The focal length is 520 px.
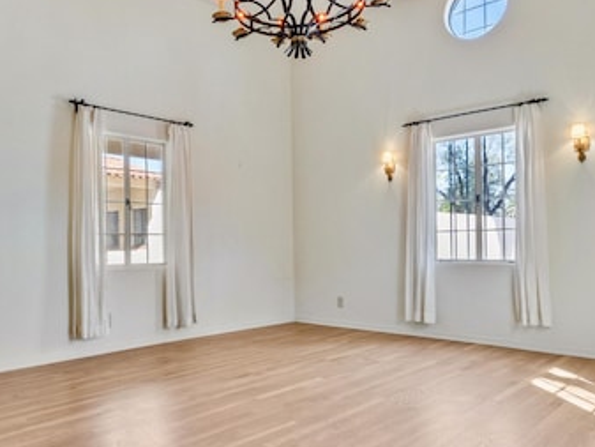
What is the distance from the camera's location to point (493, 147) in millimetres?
5777

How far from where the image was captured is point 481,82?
586 centimetres

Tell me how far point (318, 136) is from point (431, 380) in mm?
3880

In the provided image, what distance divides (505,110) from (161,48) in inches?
145

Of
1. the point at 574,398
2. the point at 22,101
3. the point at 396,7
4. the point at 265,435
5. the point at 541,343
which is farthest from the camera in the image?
the point at 396,7

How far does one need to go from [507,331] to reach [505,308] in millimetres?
235

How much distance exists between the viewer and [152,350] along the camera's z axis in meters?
5.22

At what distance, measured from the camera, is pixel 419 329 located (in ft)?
20.2

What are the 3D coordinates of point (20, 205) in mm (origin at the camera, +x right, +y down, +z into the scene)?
(-2498, -158, 4468)

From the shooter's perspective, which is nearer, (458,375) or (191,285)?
(458,375)

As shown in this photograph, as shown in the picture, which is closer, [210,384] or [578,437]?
[578,437]

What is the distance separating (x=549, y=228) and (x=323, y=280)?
2.76m

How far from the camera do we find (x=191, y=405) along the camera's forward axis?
3436 millimetres

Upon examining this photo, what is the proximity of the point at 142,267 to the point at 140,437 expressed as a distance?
281 cm

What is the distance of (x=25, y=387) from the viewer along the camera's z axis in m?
3.77

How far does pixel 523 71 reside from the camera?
560 cm

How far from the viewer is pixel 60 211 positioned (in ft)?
15.6

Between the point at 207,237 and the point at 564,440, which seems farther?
the point at 207,237

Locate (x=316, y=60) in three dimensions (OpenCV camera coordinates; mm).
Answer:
(219, -2159, 7182)

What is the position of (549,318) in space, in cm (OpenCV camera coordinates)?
(240, 93, 536)

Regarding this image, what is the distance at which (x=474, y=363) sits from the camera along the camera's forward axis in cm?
487

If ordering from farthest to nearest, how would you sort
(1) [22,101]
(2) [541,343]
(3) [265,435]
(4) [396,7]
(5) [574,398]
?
(4) [396,7], (2) [541,343], (1) [22,101], (5) [574,398], (3) [265,435]

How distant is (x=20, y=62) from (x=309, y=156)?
3.83m
